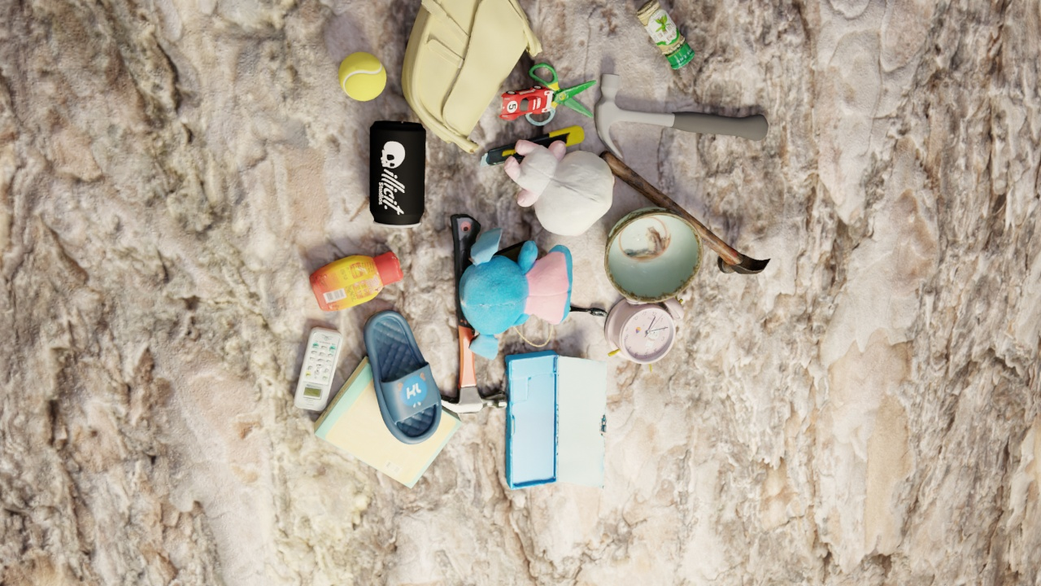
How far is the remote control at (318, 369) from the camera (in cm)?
116.2
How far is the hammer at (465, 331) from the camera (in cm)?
120.4
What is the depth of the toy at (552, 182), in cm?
114.9
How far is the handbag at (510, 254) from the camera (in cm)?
122.1
